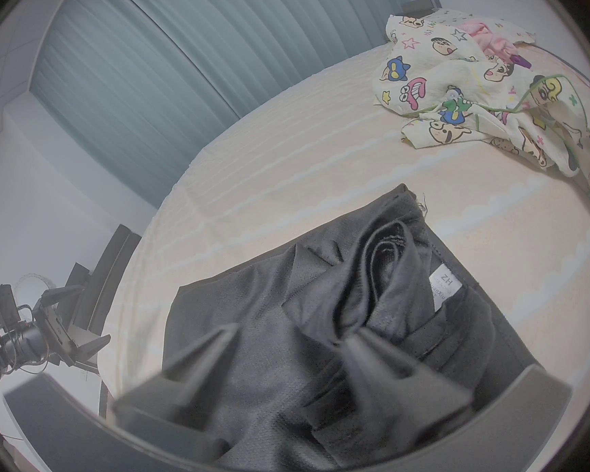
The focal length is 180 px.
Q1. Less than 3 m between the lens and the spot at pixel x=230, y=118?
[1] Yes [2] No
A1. [1] Yes

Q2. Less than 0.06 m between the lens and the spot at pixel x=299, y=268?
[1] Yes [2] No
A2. [2] No

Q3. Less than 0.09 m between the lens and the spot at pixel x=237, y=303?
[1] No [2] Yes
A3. [1] No

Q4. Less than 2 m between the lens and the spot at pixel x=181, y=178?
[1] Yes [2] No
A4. [1] Yes

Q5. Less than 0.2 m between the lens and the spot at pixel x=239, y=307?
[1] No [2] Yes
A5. [2] Yes

